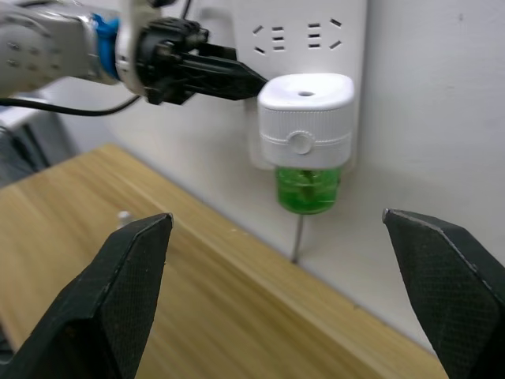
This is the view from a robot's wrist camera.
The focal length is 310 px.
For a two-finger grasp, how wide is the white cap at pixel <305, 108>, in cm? 5.4 cm.
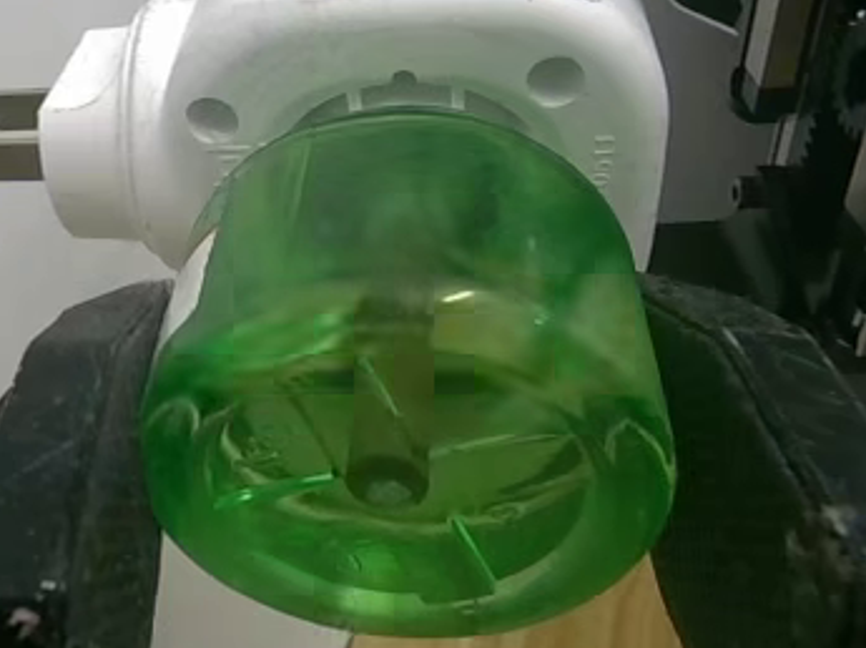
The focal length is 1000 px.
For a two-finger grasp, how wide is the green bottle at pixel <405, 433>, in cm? 3.8 cm.
